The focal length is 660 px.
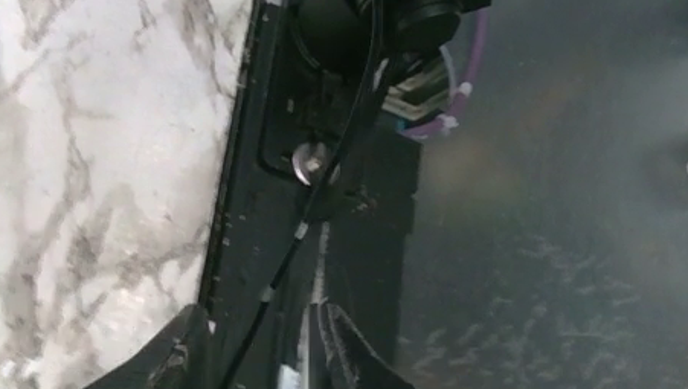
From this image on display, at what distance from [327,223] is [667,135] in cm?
38.0

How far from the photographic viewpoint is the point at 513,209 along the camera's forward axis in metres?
0.49

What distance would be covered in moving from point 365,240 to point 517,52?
0.730ft

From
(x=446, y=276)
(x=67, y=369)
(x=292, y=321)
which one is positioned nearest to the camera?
(x=67, y=369)

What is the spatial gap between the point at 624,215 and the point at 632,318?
0.08m

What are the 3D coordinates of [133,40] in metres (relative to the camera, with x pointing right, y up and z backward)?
(-0.118, 0.086, -0.367)

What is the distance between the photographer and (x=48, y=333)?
0.30 m

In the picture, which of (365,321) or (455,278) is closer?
(365,321)

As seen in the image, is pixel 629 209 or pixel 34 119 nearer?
pixel 34 119

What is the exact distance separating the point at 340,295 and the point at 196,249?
0.09m

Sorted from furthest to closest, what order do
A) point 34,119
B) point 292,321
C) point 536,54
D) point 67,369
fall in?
1. point 536,54
2. point 292,321
3. point 34,119
4. point 67,369

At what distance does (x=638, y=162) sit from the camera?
0.59m

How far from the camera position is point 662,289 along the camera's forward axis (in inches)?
22.22

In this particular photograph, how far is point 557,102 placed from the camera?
0.55 m

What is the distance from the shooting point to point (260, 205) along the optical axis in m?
0.38

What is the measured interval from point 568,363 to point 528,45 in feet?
0.82

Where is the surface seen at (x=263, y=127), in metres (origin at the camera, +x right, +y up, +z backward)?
(-0.049, 0.039, -0.395)

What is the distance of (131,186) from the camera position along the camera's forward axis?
1.130 ft

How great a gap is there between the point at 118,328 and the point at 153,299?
0.077 feet

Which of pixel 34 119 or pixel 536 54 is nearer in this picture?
pixel 34 119

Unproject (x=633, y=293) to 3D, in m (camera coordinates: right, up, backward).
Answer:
(0.231, -0.080, -0.542)

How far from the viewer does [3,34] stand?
329 millimetres

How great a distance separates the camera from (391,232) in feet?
1.39
